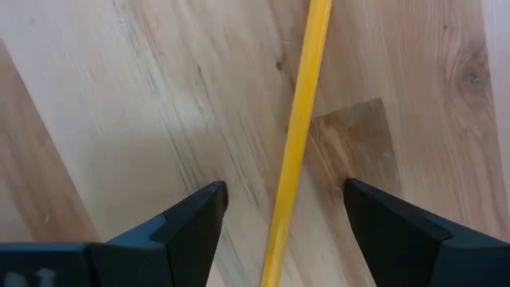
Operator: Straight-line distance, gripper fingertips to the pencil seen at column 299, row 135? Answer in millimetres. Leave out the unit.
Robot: 28
